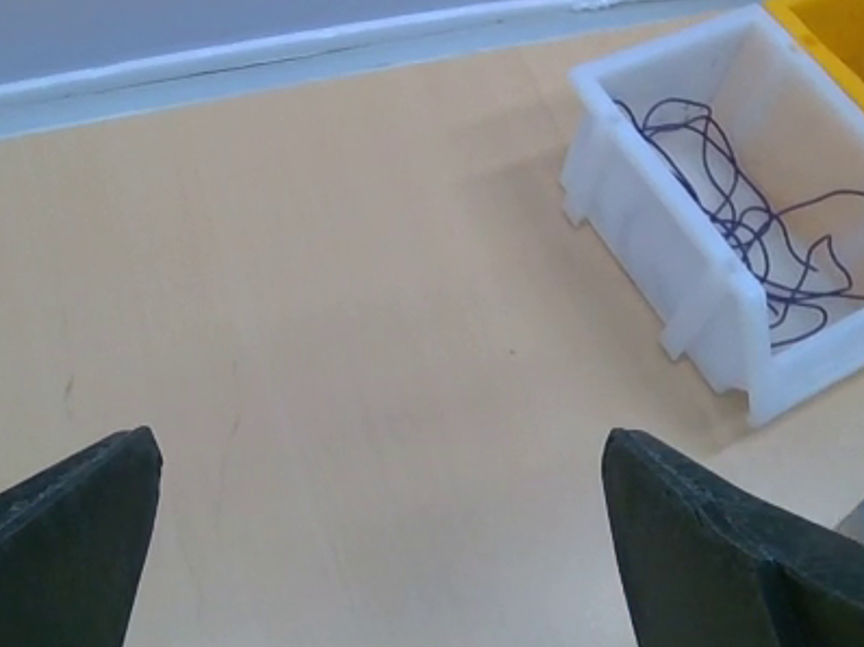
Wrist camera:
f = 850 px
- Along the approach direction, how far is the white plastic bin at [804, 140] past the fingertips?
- Still 27.1 cm.
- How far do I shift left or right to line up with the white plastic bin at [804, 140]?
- Estimate: 20.5 cm to the right.
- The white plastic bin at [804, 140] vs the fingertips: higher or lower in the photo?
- The white plastic bin at [804, 140] is higher in the photo.
